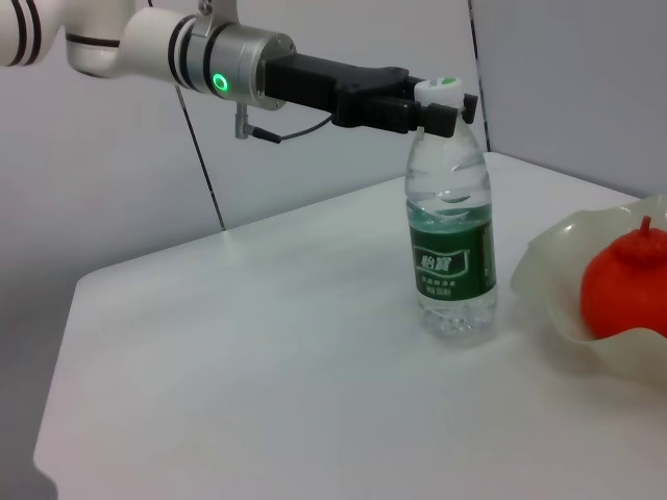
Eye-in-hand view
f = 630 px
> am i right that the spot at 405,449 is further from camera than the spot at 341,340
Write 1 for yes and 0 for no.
0
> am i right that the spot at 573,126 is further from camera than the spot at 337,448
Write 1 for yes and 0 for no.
1
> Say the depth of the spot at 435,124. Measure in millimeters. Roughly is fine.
429
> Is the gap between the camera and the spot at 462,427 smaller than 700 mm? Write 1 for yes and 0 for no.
1
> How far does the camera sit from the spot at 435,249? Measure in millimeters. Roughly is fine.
457
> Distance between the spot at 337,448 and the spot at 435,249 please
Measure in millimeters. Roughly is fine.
154
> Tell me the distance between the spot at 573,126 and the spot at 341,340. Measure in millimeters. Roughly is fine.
405
